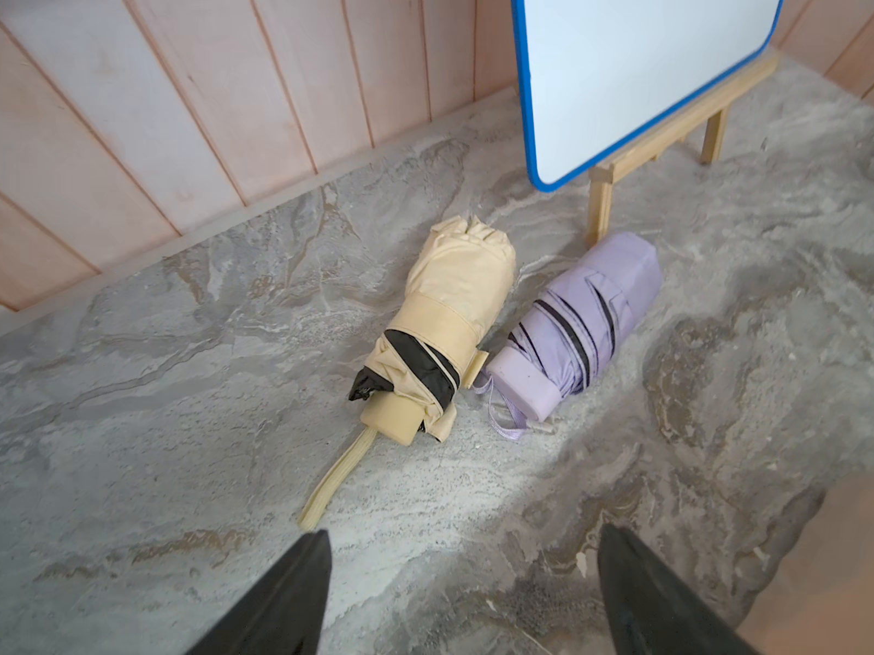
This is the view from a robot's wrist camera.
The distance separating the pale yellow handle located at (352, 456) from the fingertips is 6.6 inches.
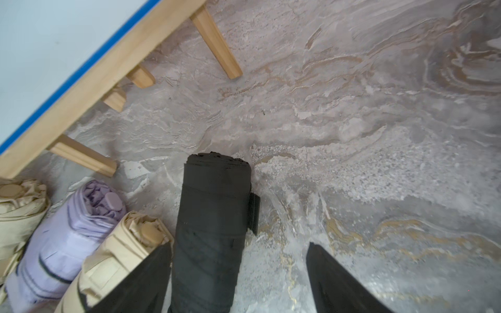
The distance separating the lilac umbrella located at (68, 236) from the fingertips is 7.1 inches.
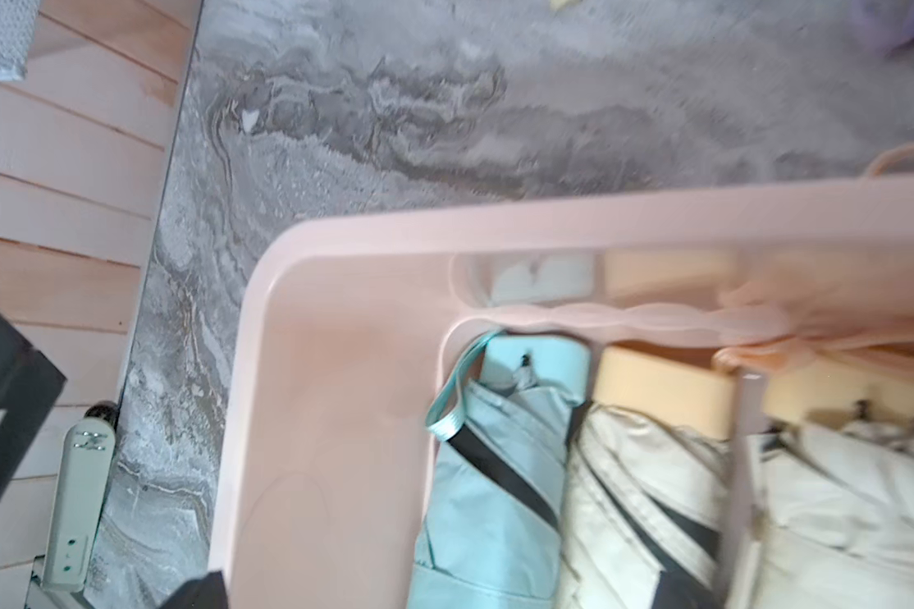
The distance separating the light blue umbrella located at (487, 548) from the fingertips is 4.8 inches.
